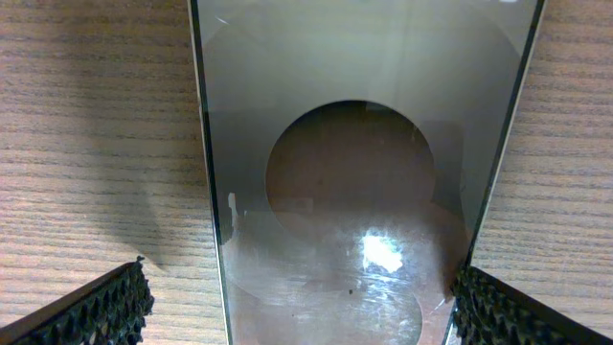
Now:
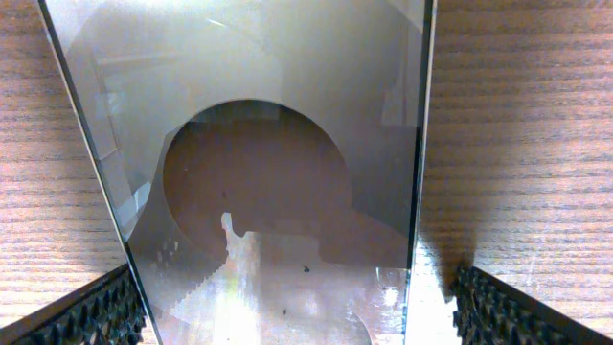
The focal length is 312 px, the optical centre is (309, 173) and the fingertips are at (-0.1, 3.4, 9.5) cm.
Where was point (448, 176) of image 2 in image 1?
[507, 180]
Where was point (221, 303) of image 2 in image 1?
[293, 280]
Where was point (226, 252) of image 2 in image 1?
[308, 234]
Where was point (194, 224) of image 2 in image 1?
[286, 207]
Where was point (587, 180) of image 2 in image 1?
out of view
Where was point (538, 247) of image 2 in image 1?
[572, 248]
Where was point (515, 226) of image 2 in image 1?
[556, 228]
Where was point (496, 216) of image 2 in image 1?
[541, 218]
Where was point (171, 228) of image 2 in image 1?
[265, 208]
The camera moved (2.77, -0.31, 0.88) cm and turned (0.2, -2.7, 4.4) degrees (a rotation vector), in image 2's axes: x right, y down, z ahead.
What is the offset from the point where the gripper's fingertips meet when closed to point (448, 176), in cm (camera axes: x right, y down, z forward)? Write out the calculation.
In image 1: (507, 180)
Lens distortion: small
Corrected for the turn = (507, 180) rotated by (-0.2, 2.7, -4.4) degrees = (528, 165)
Parallax in x = 528 - 448 = 80 px
Pixels from centre = 528 - 309 = 219 px
Depth = (focal length × move right - pixels from centre × move ahead) / parallax = (312 × 2.77 - 219 × 0.88) / 80 = (864.24 - 192.72) / 80 = 671.52 / 80 = 8.4 cm
Right of the camera = (x - centre x) × depth / focal length = (448 - 309) × 8.4 / 312 = 3.7 cm
Down from the camera = (y - centre y) × depth / focal length = (176 - 173) × 8.4 / 312 = 0.1 cm
From the fingertips = (right, down, depth) - fingertips = (3.7, 0.1, 8.4) - (-0.1, 3.4, 9.5) = (3.8, -3.3, -1.1) cm
Between the fingers? no
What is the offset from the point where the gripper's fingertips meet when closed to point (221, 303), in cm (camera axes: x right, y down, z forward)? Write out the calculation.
In image 1: (293, 280)
Lens distortion: small
Corrected for the turn = (293, 280) rotated by (-0.2, 2.7, -4.4) degrees = (316, 281)
Parallax in x = 316 - 221 = 95 px
Pixels from centre = 316 - 309 = 7 px
Depth = (focal length × move right - pixels from centre × move ahead) / parallax = (312 × 2.77 - 7 × 0.88) / 95 = (864.24 - 6.16) / 95 = 858.08 / 95 = 9.0 cm
Right of the camera = (x - centre x) × depth / focal length = (221 - 309) × 9.0 / 312 = -2.5 cm
Down from the camera = (y - centre y) × depth / focal length = (303 - 173) × 9.0 / 312 = 3.8 cm
From the fingertips = (right, down, depth) - fingertips = (-2.5, 3.8, 9.0) - (-0.1, 3.4, 9.5) = (-2.4, 0.4, -0.5) cm
Between the fingers? maybe
